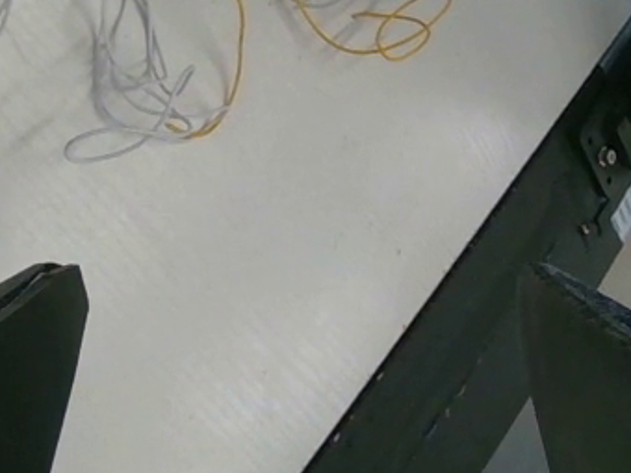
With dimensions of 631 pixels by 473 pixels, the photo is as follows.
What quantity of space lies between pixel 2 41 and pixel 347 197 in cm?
20.4

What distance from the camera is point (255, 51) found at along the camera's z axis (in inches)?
15.69

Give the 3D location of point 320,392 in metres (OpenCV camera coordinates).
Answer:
(0.003, 0.088, 0.462)

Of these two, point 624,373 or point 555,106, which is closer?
point 624,373

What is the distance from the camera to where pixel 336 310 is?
460 millimetres

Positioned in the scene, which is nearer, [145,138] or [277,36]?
[145,138]

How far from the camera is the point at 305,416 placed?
1.505 feet

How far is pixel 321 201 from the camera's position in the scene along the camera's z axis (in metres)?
0.441

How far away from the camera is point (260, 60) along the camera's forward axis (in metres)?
0.401

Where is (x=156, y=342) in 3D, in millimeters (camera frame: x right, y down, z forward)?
(-77, 50, 392)

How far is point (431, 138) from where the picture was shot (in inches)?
19.05

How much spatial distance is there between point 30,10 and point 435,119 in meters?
0.249

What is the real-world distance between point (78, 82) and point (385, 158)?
0.188 m

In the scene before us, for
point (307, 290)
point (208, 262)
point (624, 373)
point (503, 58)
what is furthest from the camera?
point (503, 58)

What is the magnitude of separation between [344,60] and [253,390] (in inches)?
7.33

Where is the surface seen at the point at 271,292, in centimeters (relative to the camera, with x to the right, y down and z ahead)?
(-2.3, 2.8, 43.0)

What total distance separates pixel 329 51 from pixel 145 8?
0.110m

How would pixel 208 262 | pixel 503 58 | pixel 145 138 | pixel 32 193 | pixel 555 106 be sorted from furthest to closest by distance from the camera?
pixel 555 106
pixel 503 58
pixel 208 262
pixel 145 138
pixel 32 193

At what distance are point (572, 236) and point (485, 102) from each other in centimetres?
14.2

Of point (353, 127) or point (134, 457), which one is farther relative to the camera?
point (353, 127)

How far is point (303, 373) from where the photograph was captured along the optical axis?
1.484 ft

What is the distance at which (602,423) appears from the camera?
108 millimetres

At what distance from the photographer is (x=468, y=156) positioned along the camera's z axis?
0.506m
